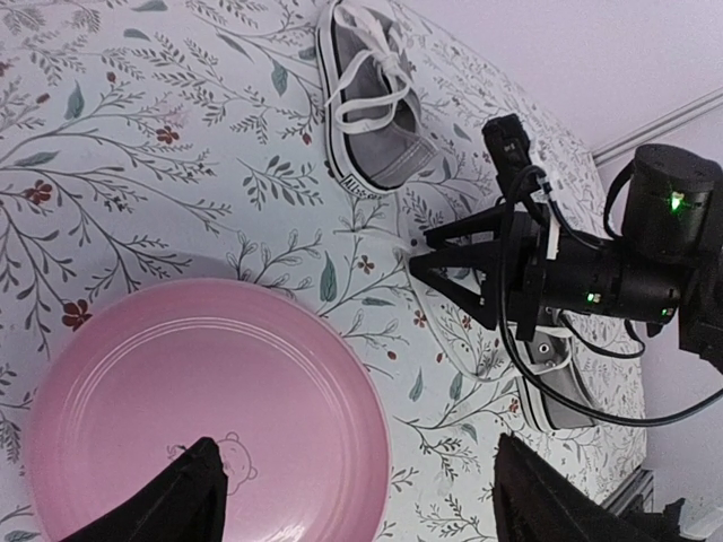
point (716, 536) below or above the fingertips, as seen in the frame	Below.
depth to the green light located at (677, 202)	0.167 metres.
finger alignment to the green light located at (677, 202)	Right by 0.183 metres, up by 0.048 metres.
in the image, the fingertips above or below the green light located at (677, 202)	Below.
